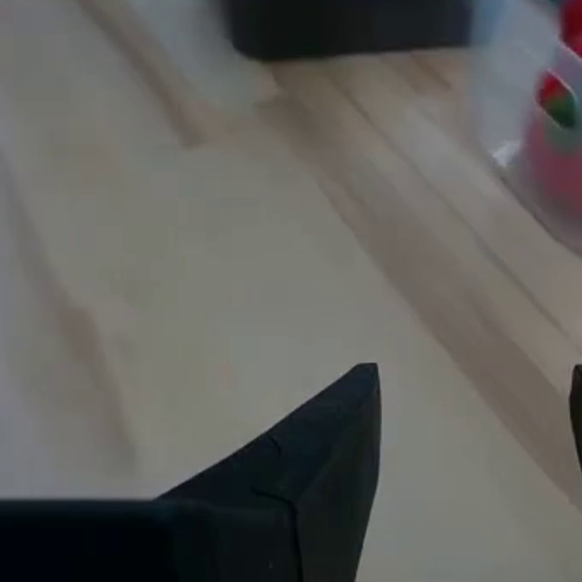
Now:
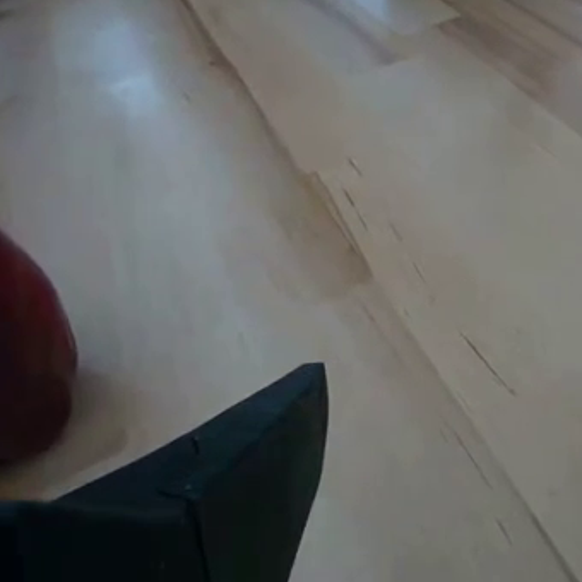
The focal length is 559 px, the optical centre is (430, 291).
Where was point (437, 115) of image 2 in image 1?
[242, 233]
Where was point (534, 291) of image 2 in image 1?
hidden
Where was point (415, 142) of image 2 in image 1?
[213, 270]
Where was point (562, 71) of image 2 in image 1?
[381, 192]
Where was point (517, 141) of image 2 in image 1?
[326, 281]
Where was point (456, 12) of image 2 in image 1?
[280, 91]
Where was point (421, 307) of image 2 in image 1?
hidden
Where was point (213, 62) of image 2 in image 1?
out of view
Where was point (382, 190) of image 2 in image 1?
[167, 336]
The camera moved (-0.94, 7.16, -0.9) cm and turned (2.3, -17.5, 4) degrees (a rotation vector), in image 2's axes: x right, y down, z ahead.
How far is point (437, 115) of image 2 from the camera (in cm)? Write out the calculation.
Match in image 1: (242, 233)
Lens distortion: small
With the camera's turn undone = (242, 233) rotated by (-2.3, 17.5, -4) degrees = (417, 265)
Shift in y = 265 - 115 = 150 px
Pixels from centre = 265 - 291 = -26 px
Depth = (focal length · move down - pixels from centre · move ahead) / shift = (559 · 7.16 - (-26) · (-0.9)) / 150 = (4002.44 - 23.4) / 150 = 3979.04 / 150 = 26.5 cm
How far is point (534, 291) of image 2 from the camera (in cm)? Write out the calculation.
Match in image 1: hidden, so can't triangulate
Estimated depth ≈ 18.9 cm
